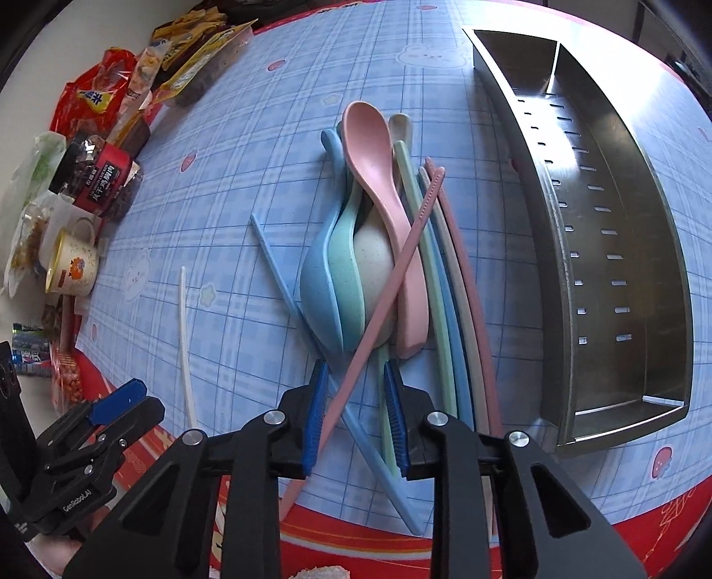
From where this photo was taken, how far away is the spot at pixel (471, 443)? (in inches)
2.5 in
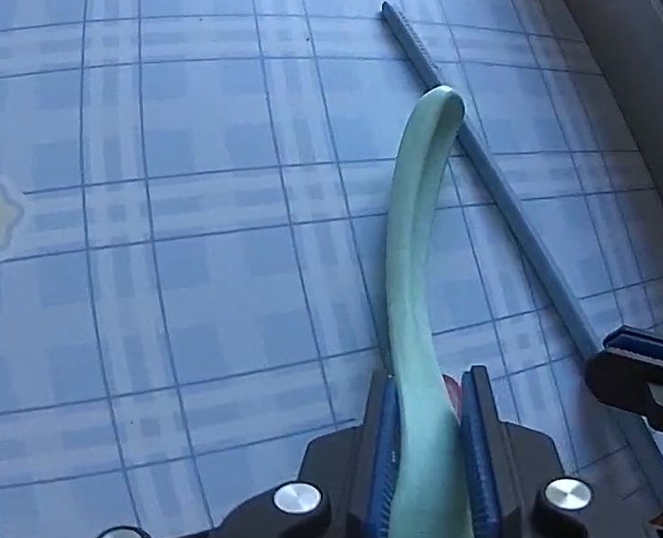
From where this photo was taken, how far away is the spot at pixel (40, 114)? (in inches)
4.9 in
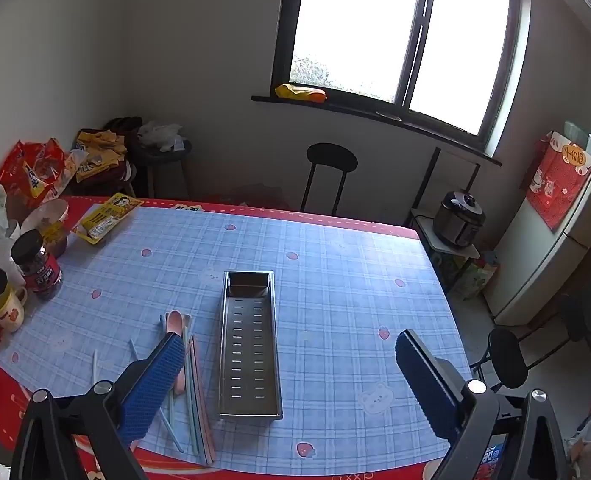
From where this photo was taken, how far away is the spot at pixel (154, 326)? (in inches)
16.3 in
